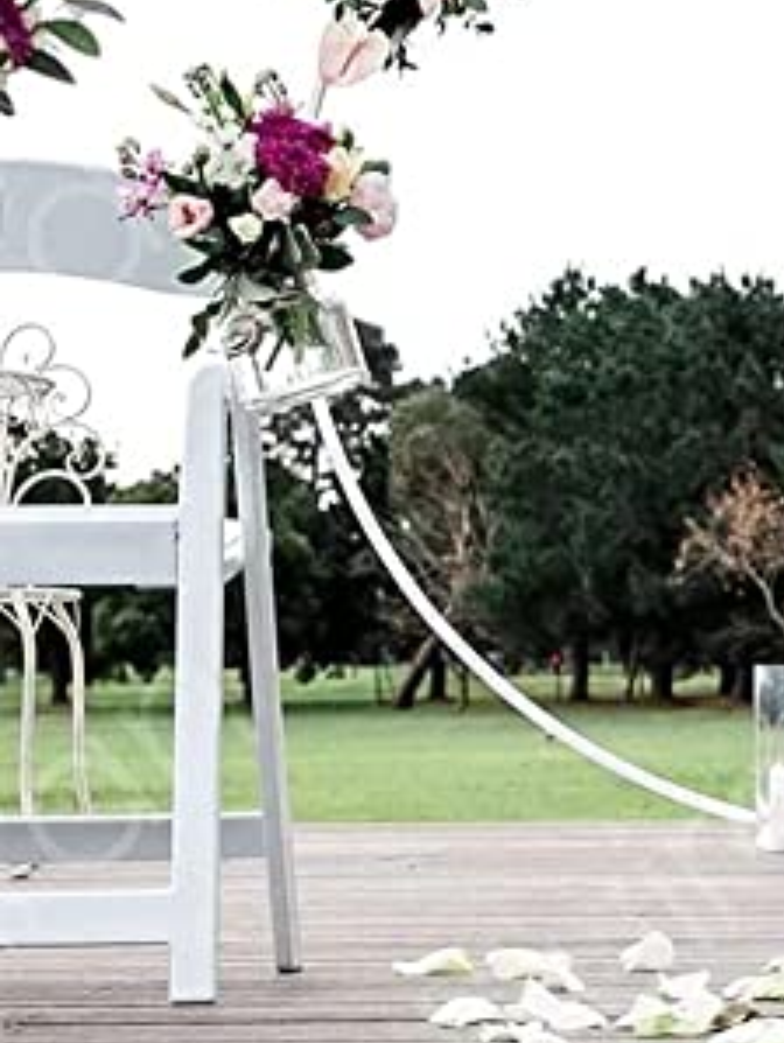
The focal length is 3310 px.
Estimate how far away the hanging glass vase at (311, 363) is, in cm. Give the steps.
Opposite edges: (236, 390), (357, 329)
Real size: about 13.5 cm
Apparent size = sqrt((357 - 236)^2 + (390 - 329)^2) = 136 px
Depth = focal length * real size / apparent size = 3310 * 13.5 / 136 = 328.6 cm
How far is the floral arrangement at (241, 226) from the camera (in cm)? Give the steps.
Opposite edges: (259, 76), (257, 351)
Real size: about 27.2 cm
Apparent size = sqrt((259 - 257)^2 + (351 - 76)^2) = 275 px
Depth = focal length * real size / apparent size = 3310 * 27.2 / 275 = 327.4 cm
